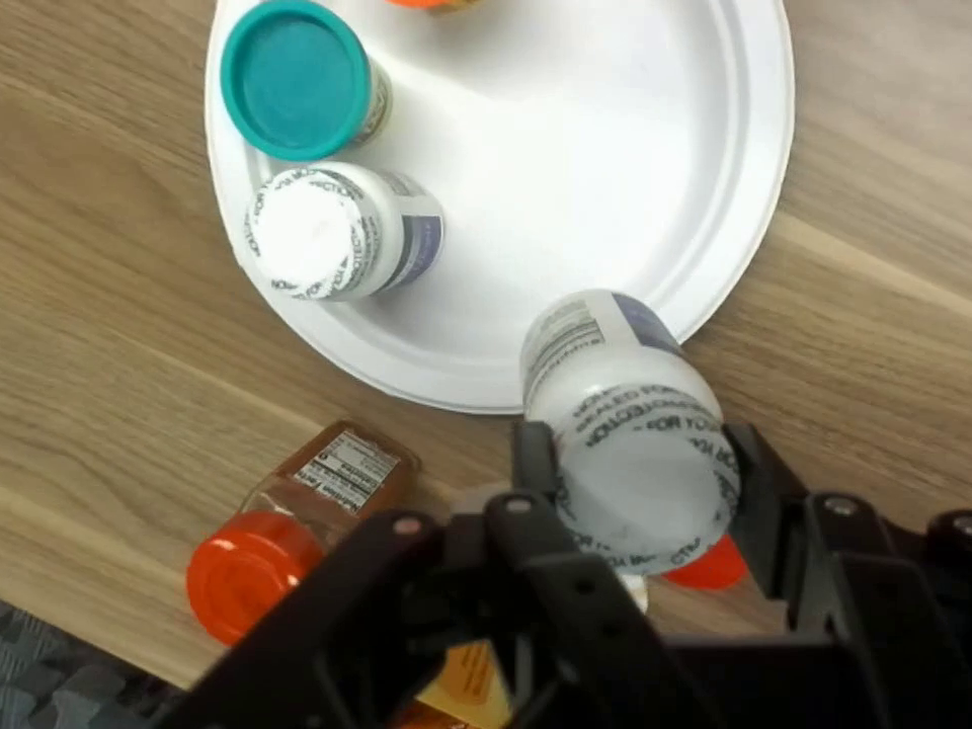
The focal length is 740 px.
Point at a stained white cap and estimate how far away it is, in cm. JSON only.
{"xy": [311, 219], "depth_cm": 22.3}
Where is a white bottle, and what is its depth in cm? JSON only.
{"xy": [626, 403], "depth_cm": 15.1}
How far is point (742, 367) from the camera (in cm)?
29.5
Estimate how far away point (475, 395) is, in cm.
29.7
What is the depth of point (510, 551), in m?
0.111
